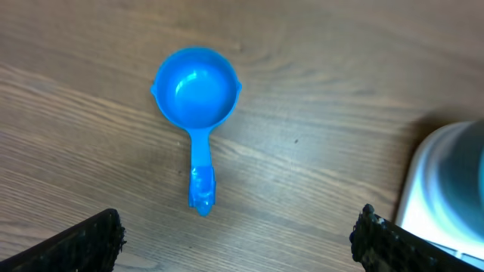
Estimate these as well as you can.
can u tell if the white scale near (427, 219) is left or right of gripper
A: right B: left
A
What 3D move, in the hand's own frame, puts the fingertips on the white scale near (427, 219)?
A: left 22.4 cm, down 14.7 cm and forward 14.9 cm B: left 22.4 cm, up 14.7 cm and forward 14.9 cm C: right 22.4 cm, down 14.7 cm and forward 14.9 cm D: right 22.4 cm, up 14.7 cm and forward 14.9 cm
C
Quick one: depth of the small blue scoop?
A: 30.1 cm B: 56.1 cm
A
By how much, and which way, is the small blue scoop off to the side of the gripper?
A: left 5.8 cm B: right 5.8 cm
A
